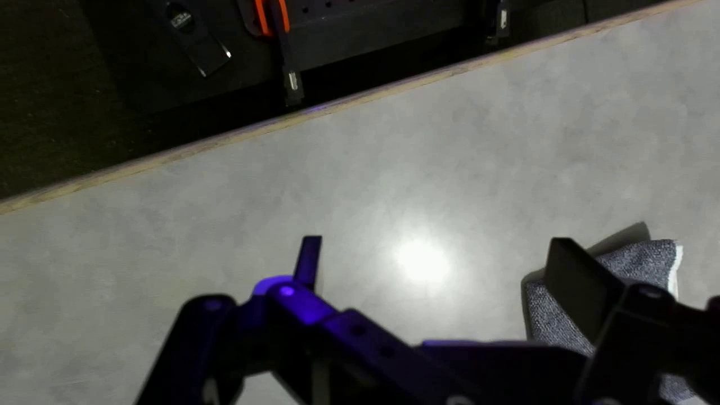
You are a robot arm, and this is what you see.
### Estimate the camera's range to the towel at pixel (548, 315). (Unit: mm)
528 mm.

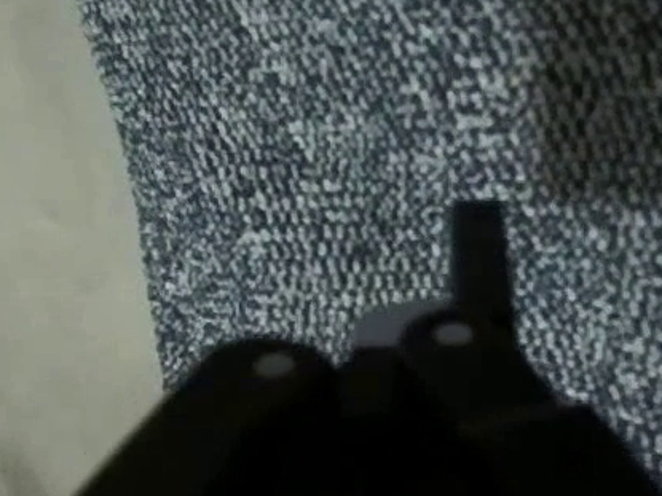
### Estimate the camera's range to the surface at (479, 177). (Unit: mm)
204 mm.

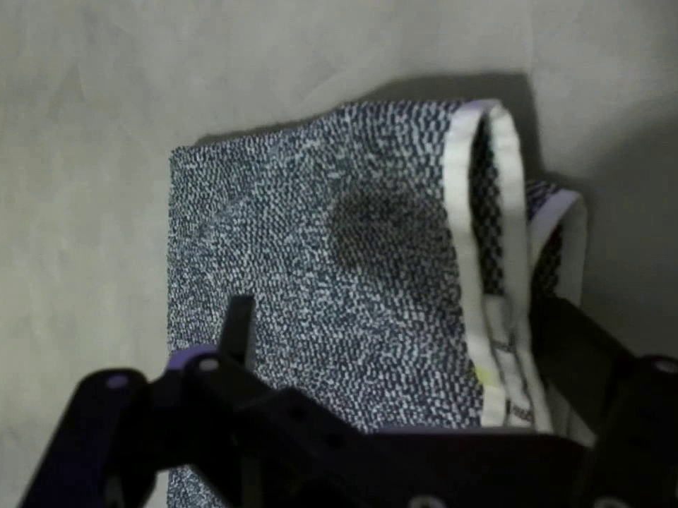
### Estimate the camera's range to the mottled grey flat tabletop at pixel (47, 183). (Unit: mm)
442 mm.

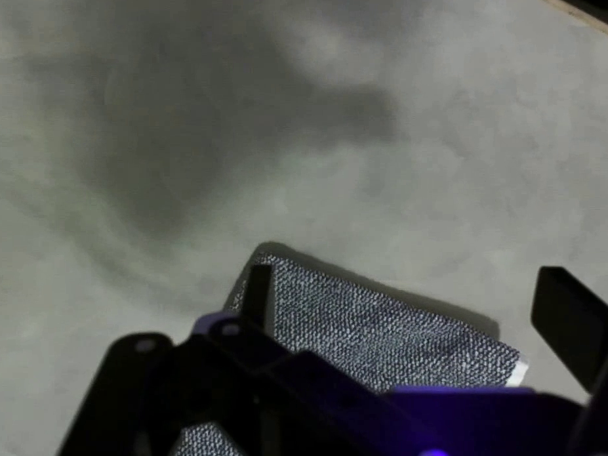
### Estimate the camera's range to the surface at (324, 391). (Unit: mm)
87 mm.

